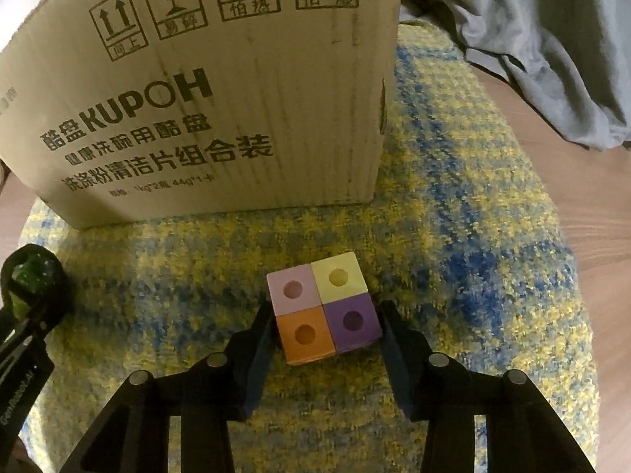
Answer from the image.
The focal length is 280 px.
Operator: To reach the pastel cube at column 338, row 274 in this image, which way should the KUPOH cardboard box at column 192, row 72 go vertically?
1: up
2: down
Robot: 2
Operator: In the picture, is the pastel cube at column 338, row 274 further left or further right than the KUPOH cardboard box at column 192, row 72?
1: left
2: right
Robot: 2
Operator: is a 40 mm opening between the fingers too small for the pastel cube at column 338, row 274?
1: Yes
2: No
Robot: 2
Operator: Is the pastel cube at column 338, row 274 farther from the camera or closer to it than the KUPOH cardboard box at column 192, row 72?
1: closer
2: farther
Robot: 2
